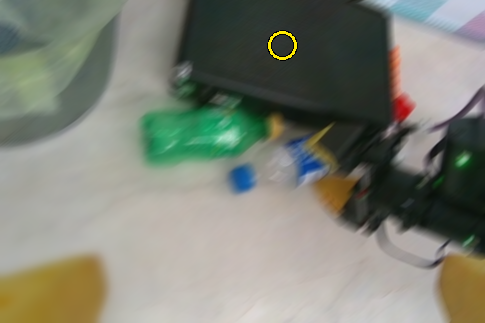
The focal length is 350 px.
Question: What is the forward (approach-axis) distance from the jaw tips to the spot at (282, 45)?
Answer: 37.4 cm

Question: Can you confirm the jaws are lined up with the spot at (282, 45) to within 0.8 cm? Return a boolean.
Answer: False

